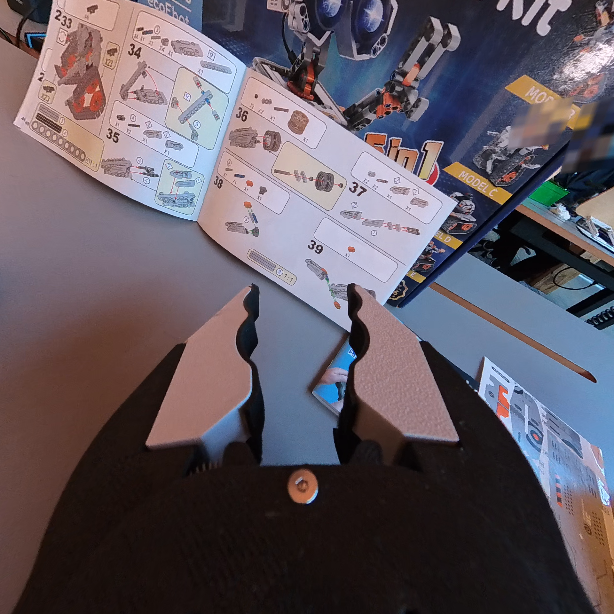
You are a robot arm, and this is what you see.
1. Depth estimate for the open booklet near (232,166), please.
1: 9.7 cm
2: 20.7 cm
2: 20.7 cm
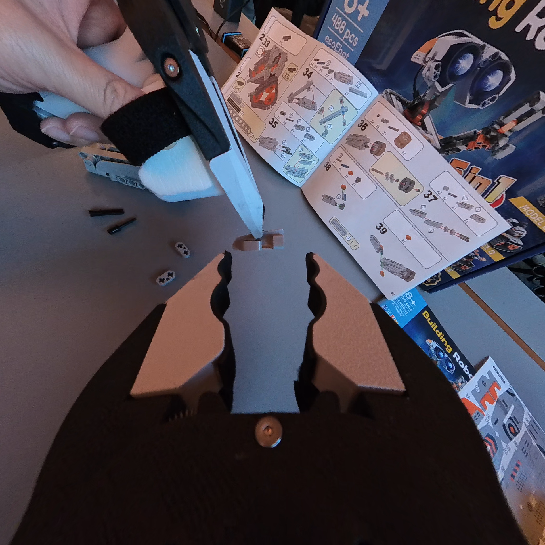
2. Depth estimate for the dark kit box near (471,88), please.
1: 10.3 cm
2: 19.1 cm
2: 19.1 cm
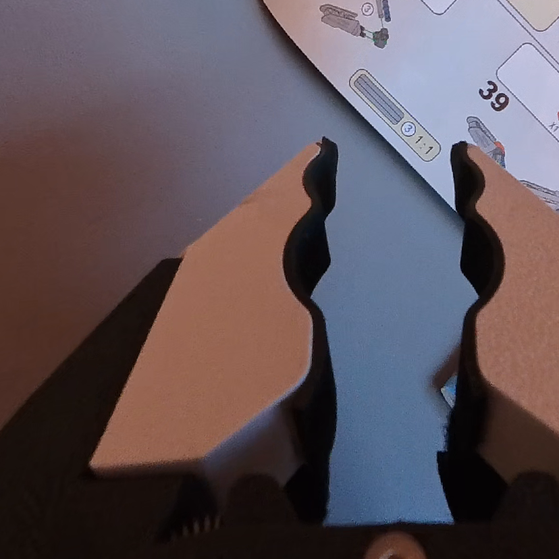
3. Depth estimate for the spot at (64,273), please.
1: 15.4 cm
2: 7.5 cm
1: 15.4 cm
